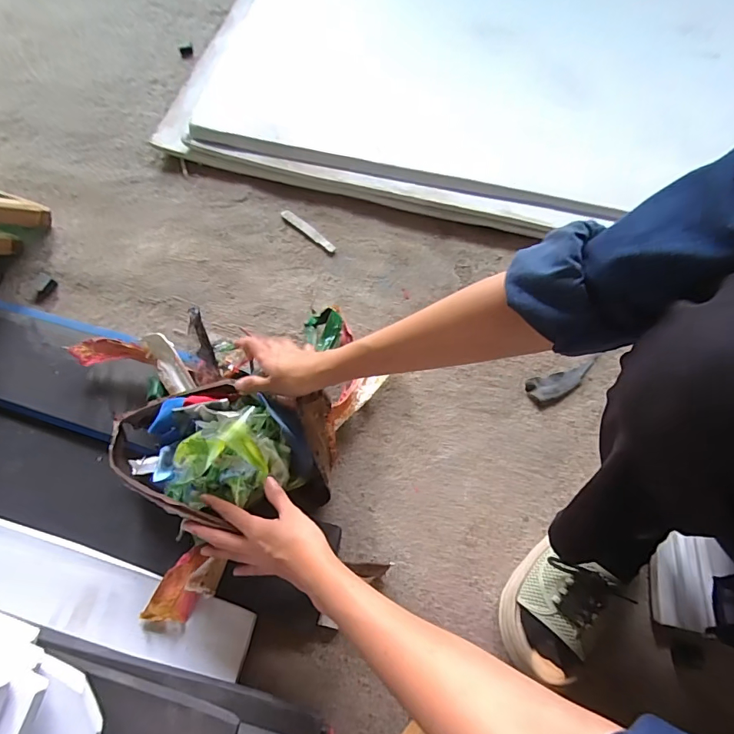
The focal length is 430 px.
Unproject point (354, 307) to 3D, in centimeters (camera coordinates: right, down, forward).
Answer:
(-2.0, -8.9, 66.2)

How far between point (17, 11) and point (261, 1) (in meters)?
0.50

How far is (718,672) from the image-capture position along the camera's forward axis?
1.470 ft

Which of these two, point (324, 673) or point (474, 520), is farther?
point (474, 520)

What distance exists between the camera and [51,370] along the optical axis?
58.4 cm

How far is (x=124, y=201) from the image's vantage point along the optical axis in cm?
74.1

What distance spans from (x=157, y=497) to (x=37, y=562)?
0.21 m

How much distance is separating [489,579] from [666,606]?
201 millimetres

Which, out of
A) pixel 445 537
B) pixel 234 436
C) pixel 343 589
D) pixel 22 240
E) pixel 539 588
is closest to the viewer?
pixel 343 589

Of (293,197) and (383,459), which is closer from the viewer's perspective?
(383,459)

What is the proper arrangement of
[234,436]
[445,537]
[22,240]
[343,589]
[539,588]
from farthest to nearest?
1. [22,240]
2. [445,537]
3. [539,588]
4. [234,436]
5. [343,589]

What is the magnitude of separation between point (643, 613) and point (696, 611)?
0.05 meters

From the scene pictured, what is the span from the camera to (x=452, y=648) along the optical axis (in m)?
0.26

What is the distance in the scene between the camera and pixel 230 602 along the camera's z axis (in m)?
0.48

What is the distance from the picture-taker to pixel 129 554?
50.1 centimetres

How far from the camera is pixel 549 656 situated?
1.411 feet

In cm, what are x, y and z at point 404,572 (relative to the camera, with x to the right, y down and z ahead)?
(4.5, 25.1, 50.6)

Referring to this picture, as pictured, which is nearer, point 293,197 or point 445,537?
point 445,537

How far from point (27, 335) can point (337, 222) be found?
492 millimetres

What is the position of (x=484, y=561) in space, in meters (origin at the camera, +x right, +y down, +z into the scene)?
(0.144, 0.240, 0.512)

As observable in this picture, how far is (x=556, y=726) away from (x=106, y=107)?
109.1 cm

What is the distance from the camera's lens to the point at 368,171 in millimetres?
719

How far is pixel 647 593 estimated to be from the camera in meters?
0.50
